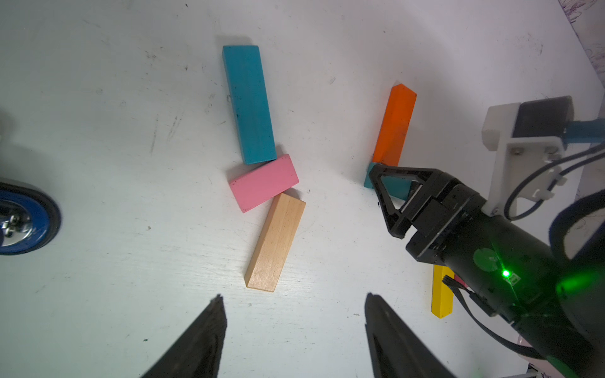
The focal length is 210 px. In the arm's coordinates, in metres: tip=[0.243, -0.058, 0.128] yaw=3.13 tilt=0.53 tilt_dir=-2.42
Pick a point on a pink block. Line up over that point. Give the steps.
Pink block: pixel (263, 183)
Going straight down, the gripper lands at: (250, 227)
Offset right in the picture ≈ 0.011 m
Offset up in the picture ≈ 0.041 m
Picture right, in the arm's axes = (cos(yaw), sin(yaw)) = (cos(3.13), sin(3.13)) = (-1.000, 0.012)
Picture up, in the arm's axes = (-sin(yaw), cos(yaw)) = (-0.012, -1.000)
Move = offset right × picture right + offset up × picture up = 0.011 × (-1.000, 0.012) + 0.041 × (-0.012, -1.000) = (-0.011, -0.041) m
Target = tip + move = (0.243, -0.058) + (-0.011, -0.041) = (0.232, -0.099) m
Distance to move = √((-0.011)² + (-0.041)²) = 0.042 m
Lined up before moving (within 0.02 m)? 0.042 ≥ 0.02, so no
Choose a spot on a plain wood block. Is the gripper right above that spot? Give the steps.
Plain wood block: pixel (274, 242)
Going straight down, the gripper lands at: (250, 227)
Offset right in the picture ≈ 0.020 m
Offset up in the picture ≈ -0.013 m
Picture right, in the arm's axes = (cos(yaw), sin(yaw)) = (cos(3.13), sin(3.13)) = (-1.000, 0.012)
Picture up, in the arm's axes = (-sin(yaw), cos(yaw)) = (-0.012, -1.000)
Move = offset right × picture right + offset up × picture up = 0.020 × (-1.000, 0.012) + (-0.013) × (-0.012, -1.000) = (-0.020, 0.013) m
Target = tip + move = (0.243, -0.058) + (-0.020, 0.013) = (0.223, -0.045) m
Distance to move = √((-0.020)² + 0.013²) = 0.024 m
Lined up (within 0.02 m)? 0.024 ≥ 0.02, so no
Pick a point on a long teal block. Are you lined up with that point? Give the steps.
Long teal block: pixel (248, 104)
Going straight down, the gripper lands at: (250, 227)
Offset right in the picture ≈ 0.000 m
Offset up in the picture ≈ 0.104 m
Picture right, in the arm's axes = (cos(yaw), sin(yaw)) = (cos(3.13), sin(3.13)) = (-1.000, 0.012)
Picture up, in the arm's axes = (-sin(yaw), cos(yaw)) = (-0.012, -1.000)
Move = offset right × picture right + offset up × picture up = 0.000 × (-1.000, 0.012) + 0.104 × (-0.012, -1.000) = (-0.001, -0.104) m
Target = tip + move = (0.243, -0.058) + (-0.001, -0.104) = (0.242, -0.162) m
Distance to move = √((-0.001)² + (-0.104)²) = 0.104 m
Lined up (within 0.02 m)? 0.104 ≥ 0.02, so no
